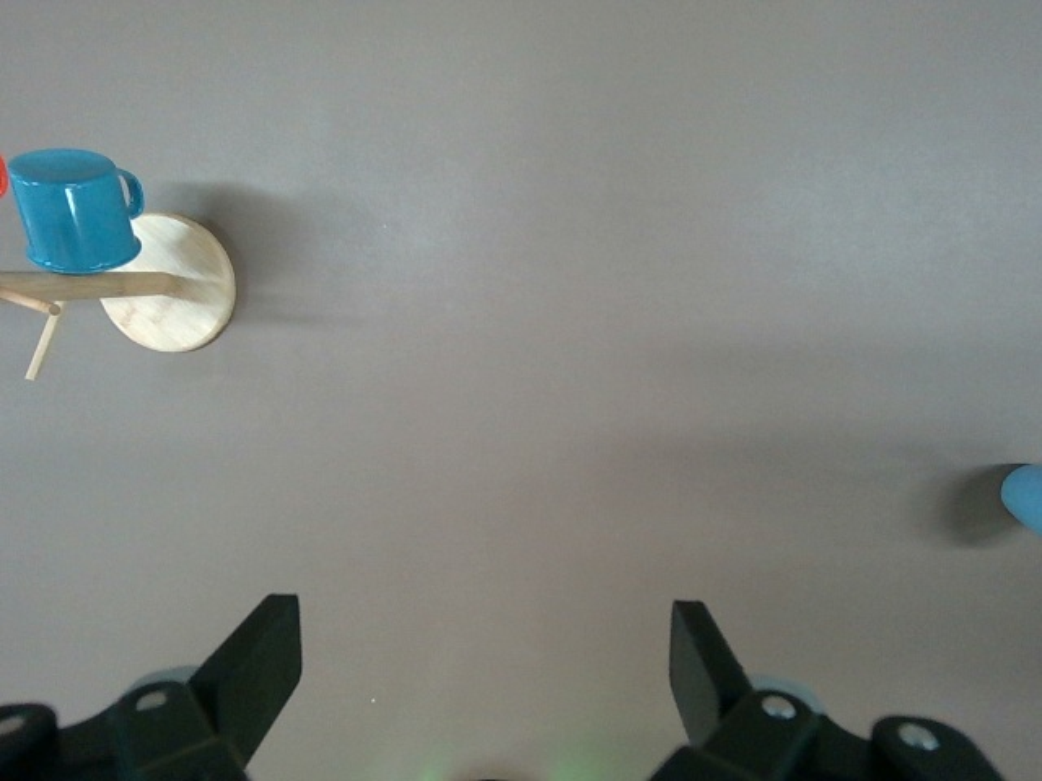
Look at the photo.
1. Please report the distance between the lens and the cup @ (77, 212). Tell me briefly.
The cup @ (77, 212) sits about 17.5 in away.
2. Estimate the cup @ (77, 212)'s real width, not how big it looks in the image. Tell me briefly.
3.4 in wide.
